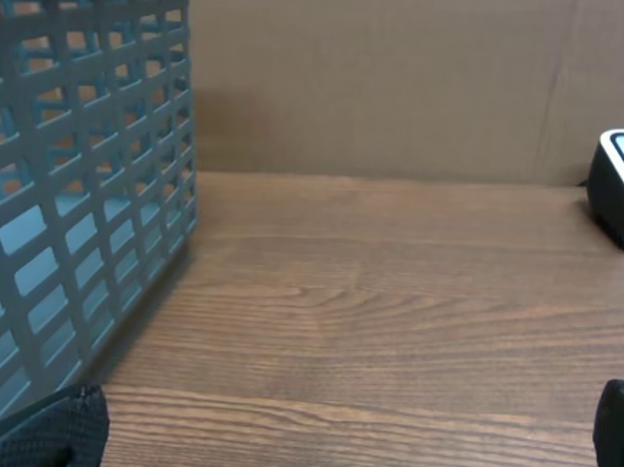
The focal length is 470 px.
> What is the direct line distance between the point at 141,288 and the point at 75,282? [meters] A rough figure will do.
0.08 m.
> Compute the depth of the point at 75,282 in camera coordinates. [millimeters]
258 mm.
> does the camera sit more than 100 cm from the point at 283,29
No.
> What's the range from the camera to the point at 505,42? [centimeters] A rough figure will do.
52 cm.
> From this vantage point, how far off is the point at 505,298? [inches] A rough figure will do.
15 in.
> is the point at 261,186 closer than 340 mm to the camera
No.
